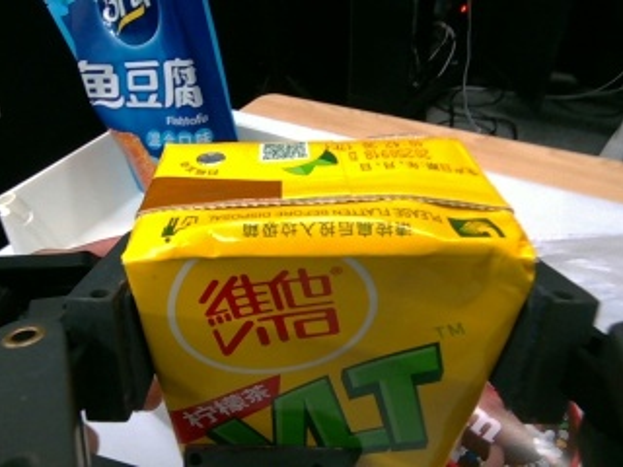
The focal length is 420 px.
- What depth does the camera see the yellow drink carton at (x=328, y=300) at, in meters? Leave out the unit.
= 0.070
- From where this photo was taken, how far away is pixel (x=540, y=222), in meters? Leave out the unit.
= 0.366
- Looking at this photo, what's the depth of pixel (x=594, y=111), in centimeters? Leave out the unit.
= 168.5
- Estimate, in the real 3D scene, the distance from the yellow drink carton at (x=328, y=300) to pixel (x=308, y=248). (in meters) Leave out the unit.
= 0.010
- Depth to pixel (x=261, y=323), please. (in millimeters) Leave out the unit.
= 72
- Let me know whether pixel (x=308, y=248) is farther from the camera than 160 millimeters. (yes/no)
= no
